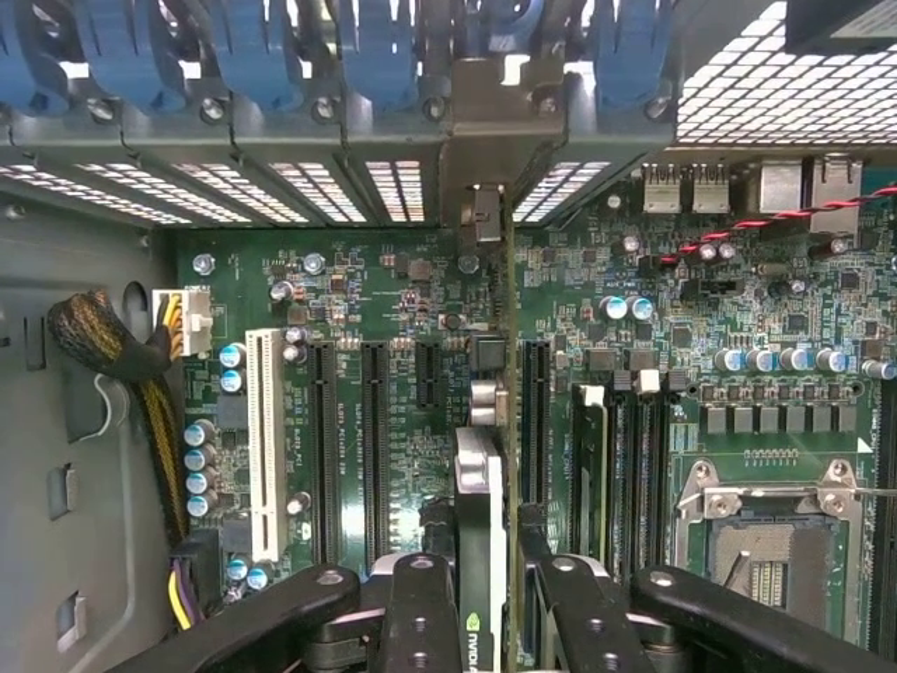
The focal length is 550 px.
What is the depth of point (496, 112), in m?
0.101
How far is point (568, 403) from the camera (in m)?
0.215
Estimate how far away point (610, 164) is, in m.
0.119
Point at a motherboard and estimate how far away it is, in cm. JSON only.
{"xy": [695, 419], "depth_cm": 21.7}
